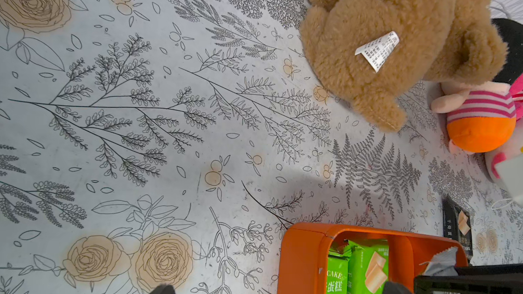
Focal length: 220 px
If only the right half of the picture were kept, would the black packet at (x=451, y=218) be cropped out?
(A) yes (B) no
(B)
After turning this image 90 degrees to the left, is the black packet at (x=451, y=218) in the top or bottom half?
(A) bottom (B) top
(B)
